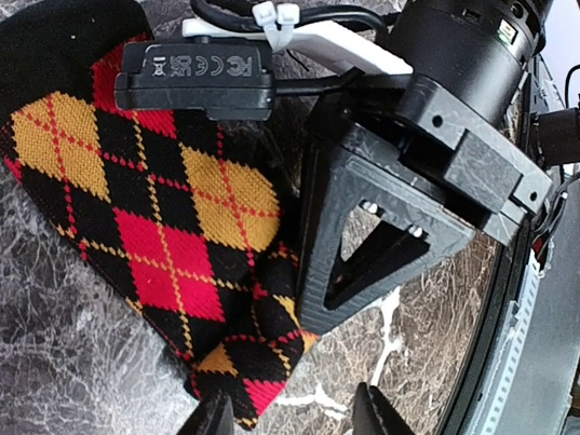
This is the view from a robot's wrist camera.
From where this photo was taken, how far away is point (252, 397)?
5.0 inches.
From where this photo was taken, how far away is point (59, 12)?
4.3 inches.
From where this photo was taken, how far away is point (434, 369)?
9.4 inches.
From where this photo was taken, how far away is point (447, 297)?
9.8 inches.
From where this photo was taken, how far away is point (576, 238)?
19.3 inches.
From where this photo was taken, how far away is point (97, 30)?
4.7 inches.
